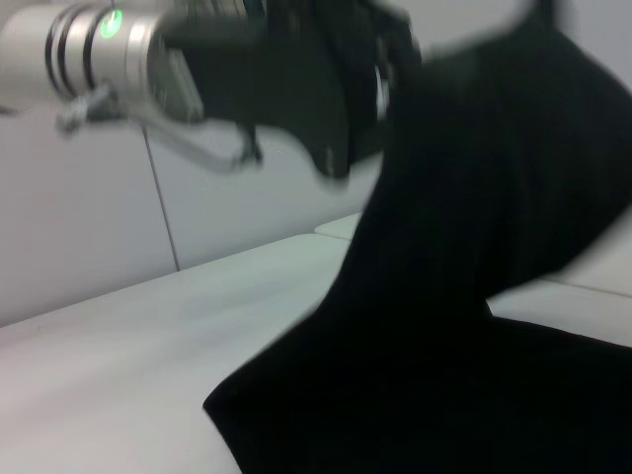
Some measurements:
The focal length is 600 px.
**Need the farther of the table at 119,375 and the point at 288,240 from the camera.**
the point at 288,240

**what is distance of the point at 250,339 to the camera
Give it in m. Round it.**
0.53 metres

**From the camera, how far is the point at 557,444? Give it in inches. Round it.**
13 inches

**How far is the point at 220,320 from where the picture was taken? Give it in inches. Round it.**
23 inches

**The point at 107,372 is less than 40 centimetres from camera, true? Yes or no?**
no

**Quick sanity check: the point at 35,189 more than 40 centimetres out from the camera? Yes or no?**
yes

